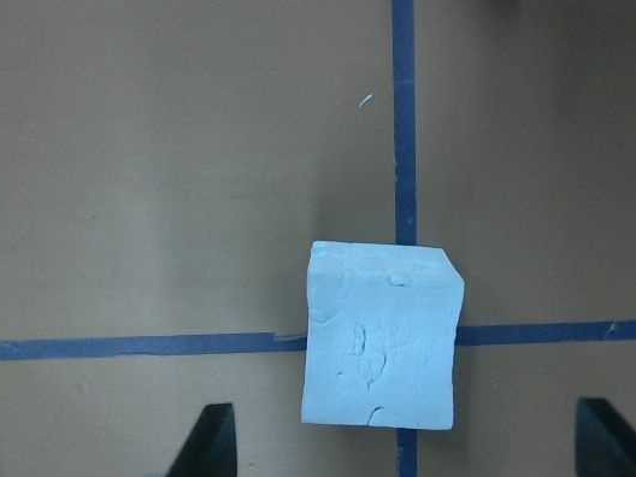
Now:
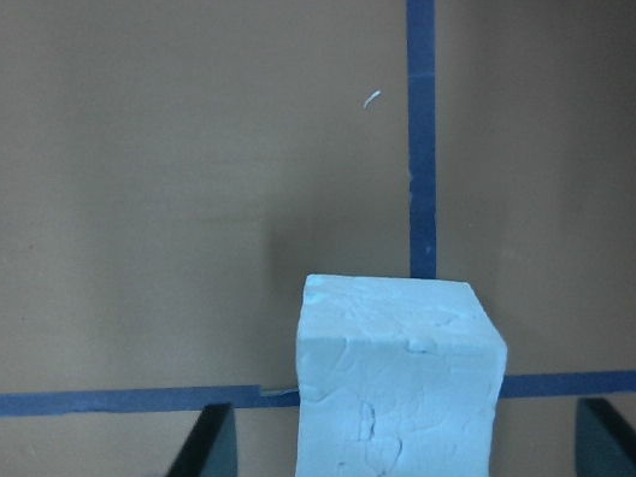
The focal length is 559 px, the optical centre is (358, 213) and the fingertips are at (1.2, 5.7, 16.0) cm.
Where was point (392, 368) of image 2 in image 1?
[378, 297]
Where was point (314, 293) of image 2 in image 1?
[320, 251]
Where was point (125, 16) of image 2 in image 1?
[177, 35]
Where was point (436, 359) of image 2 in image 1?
[411, 291]
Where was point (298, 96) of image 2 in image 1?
[307, 98]
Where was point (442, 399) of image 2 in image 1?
[416, 321]
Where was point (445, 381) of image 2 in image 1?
[418, 307]
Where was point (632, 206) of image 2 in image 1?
[570, 187]
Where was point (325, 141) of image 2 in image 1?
[329, 134]
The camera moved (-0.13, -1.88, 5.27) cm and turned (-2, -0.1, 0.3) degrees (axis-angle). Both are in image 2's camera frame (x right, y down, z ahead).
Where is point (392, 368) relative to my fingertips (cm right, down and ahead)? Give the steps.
Same point in image 1: (378, 297)
Lens distortion: small
Without the rotation = (378, 297) rotated by (2, 0.1, -0.3) degrees = (379, 277)
Shift in y = 277 − 368 = -91 px
Pixels from centre = 277 − 213 = 64 px
Depth = (focal length × move down − pixels from centre × move ahead) ÷ shift = (559 × (-1.88) − 64 × 5.27) ÷ (-91) = (-1050.92 − 337.28) ÷ (-91) = -1388.2 ÷ (-91) = 15.3 cm
Right of the camera = (x − centre x) × depth ÷ focal length = (392 − 358) × 15.3 ÷ 559 = 0.9 cm
Down from the camera = (y − centre y) × depth ÷ focal length = (368 − 213) × 15.3 ÷ 559 = 4.2 cm
From the fingertips = (right, down, depth) − fingertips = (0.9, 4.2, 15.3) − (1.2, 5.7, 16.0) = (-0.3, -1.5, -0.7) cm
Would closing now pinch that exact spot? maybe
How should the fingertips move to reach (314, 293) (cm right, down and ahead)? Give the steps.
Same point in image 1: (320, 251)
Lens distortion: small
Without the rotation = (320, 251) rotated by (2, 0.1, -0.3) degrees = (321, 232)
Shift in y = 232 − 293 = -61 px
Pixels from centre = 232 − 213 = 19 px
Depth = (focal length × move down − pixels from centre × move ahead) ÷ shift = (559 × (-1.88) − 19 × 5.27) ÷ (-61) = (-1050.92 − 100.13) ÷ (-61) = -1151.05 ÷ (-61) = 18.9 cm
Right of the camera = (x − centre x) × depth ÷ focal length = (314 − 358) × 18.9 ÷ 559 = -1.5 cm
Down from the camera = (y − centre y) × depth ÷ focal length = (293 − 213) × 18.9 ÷ 559 = 2.7 cm
From the fingertips = (right, down, depth) − fingertips = (-1.5, 2.7, 18.9) − (1.2, 5.7, 16.0) = (-2.7, -3.0, 2.9) cm
Would closing now pinch that exact spot? no
